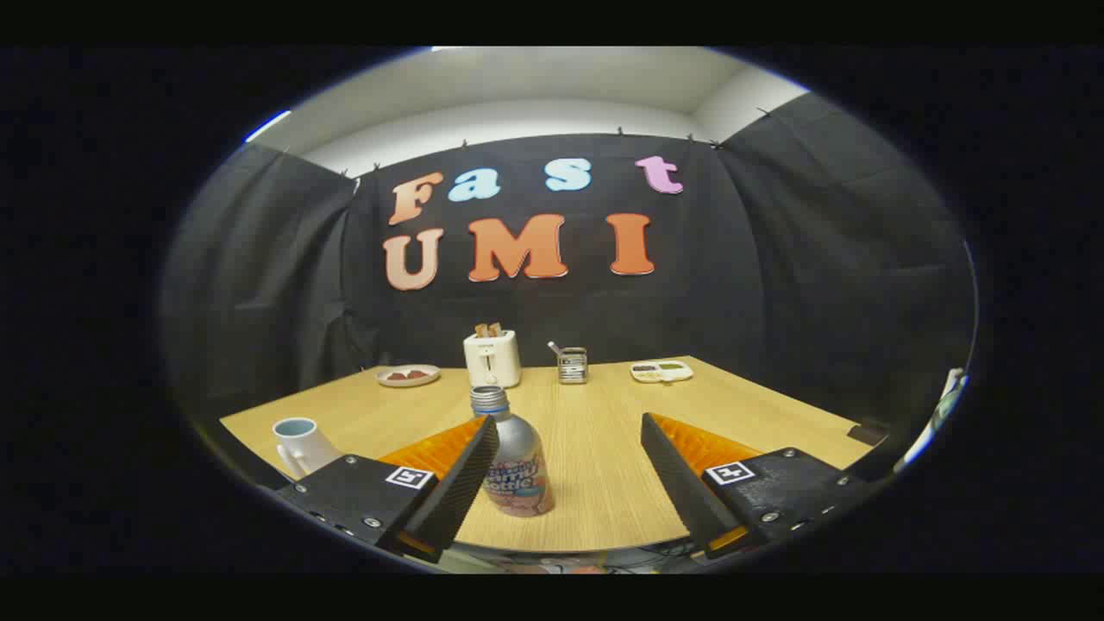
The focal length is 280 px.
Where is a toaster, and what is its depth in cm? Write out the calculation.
Pixel: (491, 358)
Opposite edges: (466, 363), (519, 357)
Apparent span = sqrt((519 - 466)**2 + (363 - 357)**2) = 53 px
Actual span ~ 13.4 cm
Distance = focal length * actual span / apparent span = 280 * 13.4 / 53 = 70.8 cm
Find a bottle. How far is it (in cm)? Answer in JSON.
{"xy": [516, 466], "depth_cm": 18.1}
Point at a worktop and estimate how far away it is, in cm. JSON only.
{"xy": [605, 431], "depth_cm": 40.3}
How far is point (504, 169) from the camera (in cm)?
91.1
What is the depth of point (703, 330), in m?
0.86
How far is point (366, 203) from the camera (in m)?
0.94
